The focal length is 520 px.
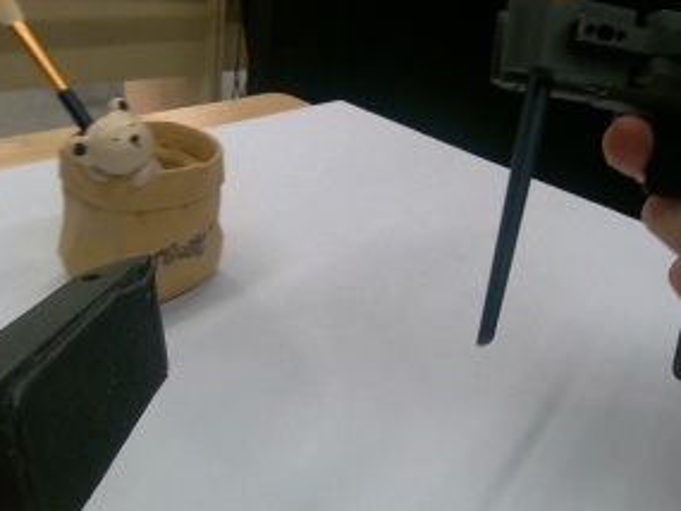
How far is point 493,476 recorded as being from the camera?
0.729 ft

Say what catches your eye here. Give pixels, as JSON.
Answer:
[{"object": "handle", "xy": [510, 208]}]

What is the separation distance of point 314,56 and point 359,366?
1231 mm

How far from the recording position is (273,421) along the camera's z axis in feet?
0.76

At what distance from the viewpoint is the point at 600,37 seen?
160 millimetres

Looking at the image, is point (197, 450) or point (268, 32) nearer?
point (197, 450)

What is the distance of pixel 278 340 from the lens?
0.905ft

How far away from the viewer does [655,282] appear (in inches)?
15.11

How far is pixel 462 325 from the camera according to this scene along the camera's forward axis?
1.010ft

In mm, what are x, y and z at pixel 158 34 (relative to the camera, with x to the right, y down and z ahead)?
(-574, -701, 1684)

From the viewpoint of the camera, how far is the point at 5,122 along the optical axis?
2.04 m

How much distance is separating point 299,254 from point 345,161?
169 millimetres

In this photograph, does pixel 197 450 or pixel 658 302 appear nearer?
pixel 197 450

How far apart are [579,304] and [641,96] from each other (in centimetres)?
20.5

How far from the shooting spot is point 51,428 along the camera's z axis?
6.3cm

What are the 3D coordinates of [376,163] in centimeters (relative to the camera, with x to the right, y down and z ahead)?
(3.5, -8.7, 49.5)

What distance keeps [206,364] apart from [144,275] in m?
0.17

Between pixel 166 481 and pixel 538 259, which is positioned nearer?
pixel 166 481
